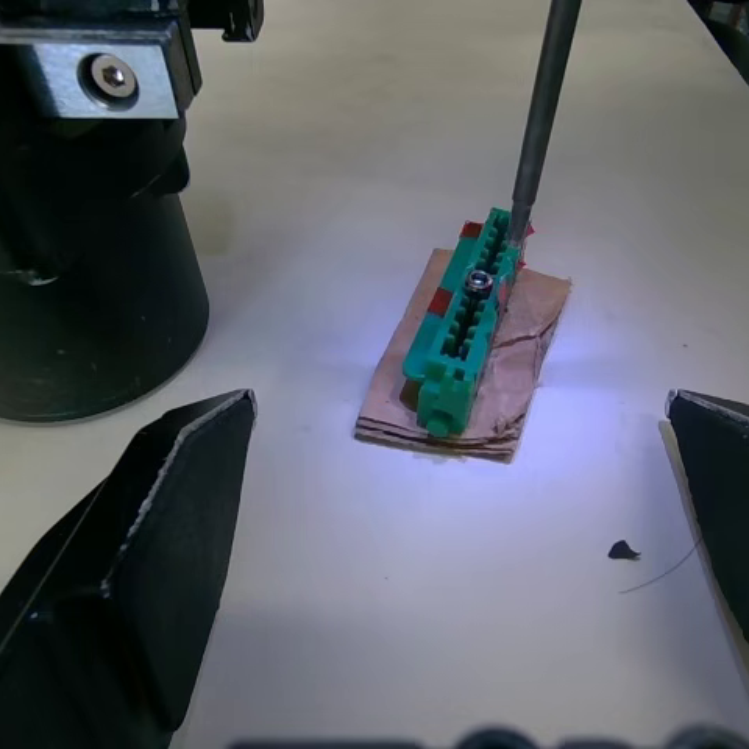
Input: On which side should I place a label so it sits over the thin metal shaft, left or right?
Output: Right
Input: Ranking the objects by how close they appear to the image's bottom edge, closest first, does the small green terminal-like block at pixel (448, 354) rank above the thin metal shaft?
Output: Yes
